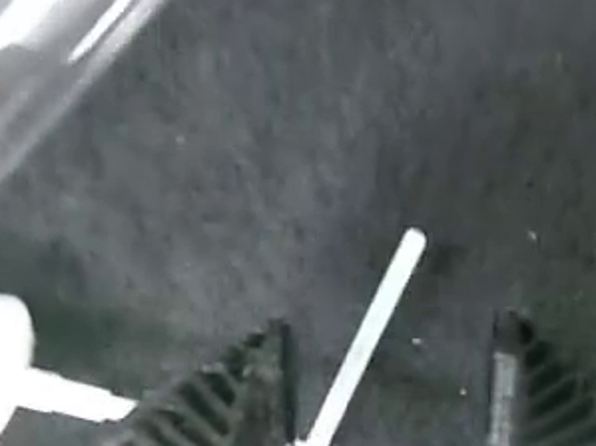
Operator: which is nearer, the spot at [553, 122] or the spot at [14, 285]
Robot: The spot at [553, 122].
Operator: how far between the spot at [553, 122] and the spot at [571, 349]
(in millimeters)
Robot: 37 millimetres.
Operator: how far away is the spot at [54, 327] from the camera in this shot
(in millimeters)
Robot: 156 millimetres.
